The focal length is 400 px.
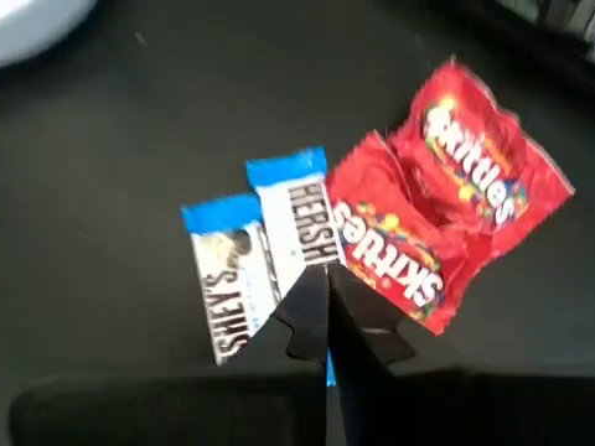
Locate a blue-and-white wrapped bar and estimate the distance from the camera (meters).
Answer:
(299, 229), 0.164 meters

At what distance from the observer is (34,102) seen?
182 millimetres

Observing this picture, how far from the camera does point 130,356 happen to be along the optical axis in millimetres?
161

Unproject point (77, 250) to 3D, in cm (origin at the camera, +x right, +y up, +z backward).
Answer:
(-9.4, -1.2, -16.9)

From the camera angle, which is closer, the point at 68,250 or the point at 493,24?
the point at 68,250

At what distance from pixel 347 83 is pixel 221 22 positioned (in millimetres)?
70

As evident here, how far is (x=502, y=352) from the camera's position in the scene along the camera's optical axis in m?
0.169

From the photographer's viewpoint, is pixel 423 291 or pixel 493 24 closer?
pixel 423 291

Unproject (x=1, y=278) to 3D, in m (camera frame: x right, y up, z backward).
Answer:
(-0.125, -0.023, -0.165)

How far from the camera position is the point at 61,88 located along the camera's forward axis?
184 mm

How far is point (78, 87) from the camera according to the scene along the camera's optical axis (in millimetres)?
185

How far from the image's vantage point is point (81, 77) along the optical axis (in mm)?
186

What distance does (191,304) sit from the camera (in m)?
0.167

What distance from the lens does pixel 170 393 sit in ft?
0.110

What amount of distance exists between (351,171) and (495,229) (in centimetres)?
6.3

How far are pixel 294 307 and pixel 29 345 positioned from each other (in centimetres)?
14.1

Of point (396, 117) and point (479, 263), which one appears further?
point (396, 117)

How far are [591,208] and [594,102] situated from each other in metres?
0.054
